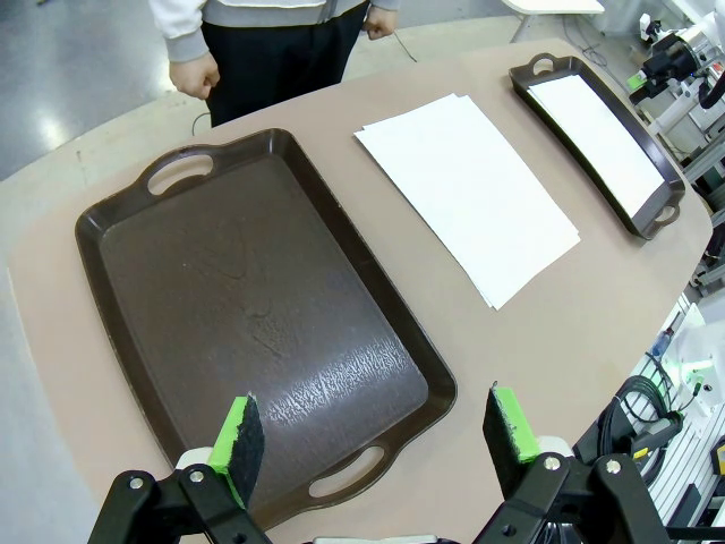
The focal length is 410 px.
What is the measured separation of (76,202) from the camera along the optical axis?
0.419 m

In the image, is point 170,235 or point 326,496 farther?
point 170,235

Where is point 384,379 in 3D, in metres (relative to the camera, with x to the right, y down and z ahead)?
(0.025, 0.107, 0.419)

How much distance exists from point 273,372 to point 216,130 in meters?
0.318

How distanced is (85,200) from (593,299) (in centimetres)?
69.2

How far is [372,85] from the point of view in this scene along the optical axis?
1.904 feet

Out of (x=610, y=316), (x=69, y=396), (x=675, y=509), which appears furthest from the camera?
(x=675, y=509)

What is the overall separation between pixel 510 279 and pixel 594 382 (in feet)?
0.608

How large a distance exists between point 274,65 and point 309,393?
0.587 m

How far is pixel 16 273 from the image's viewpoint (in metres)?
0.371

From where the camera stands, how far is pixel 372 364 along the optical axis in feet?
1.384

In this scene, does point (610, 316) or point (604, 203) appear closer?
point (610, 316)

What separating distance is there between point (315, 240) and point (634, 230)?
51.7cm

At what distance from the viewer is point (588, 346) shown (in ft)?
1.620

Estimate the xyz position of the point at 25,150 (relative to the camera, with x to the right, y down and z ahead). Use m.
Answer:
(-1.463, -0.551, 1.297)

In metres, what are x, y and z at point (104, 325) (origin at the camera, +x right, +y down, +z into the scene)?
(-0.256, 0.050, 0.354)

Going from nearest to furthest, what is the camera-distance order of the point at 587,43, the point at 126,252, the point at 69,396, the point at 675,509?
the point at 69,396
the point at 126,252
the point at 675,509
the point at 587,43

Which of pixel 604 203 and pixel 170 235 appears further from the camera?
pixel 604 203

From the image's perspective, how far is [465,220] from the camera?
0.520 m

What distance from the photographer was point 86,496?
93.1 cm

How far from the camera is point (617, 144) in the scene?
0.670 metres

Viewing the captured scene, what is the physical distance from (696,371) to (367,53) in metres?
1.986

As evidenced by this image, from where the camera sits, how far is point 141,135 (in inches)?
57.01
